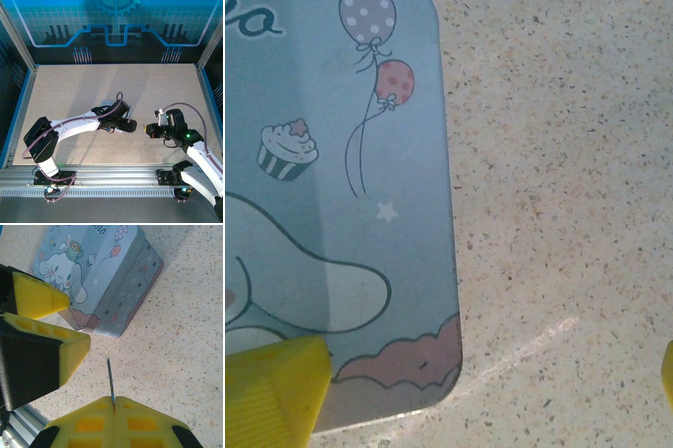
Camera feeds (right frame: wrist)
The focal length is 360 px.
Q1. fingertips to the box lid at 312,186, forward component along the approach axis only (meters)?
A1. 0.021 m

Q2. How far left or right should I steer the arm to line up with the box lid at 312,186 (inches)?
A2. left by 1.9 in

